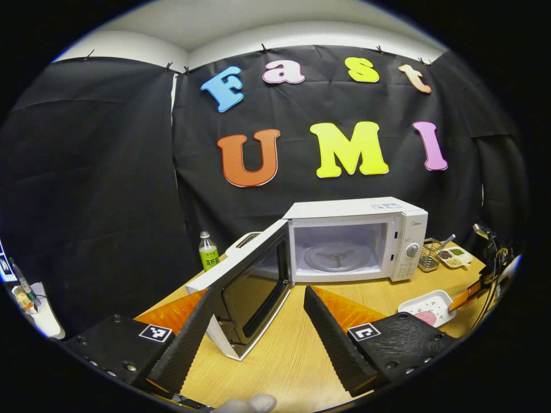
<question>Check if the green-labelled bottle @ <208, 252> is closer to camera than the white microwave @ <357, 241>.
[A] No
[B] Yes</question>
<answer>[B] Yes</answer>
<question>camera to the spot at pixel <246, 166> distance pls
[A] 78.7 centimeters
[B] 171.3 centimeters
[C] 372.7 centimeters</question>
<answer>[A] 78.7 centimeters</answer>
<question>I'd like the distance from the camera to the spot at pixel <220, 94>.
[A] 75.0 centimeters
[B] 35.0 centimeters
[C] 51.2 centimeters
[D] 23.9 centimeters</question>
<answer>[A] 75.0 centimeters</answer>
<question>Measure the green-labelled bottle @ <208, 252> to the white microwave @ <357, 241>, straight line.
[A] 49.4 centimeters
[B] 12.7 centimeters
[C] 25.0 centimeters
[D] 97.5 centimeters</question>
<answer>[A] 49.4 centimeters</answer>
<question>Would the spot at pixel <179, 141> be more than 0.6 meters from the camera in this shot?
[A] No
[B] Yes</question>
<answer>[B] Yes</answer>
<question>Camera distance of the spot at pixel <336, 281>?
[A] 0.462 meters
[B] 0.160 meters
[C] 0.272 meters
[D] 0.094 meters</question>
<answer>[A] 0.462 meters</answer>
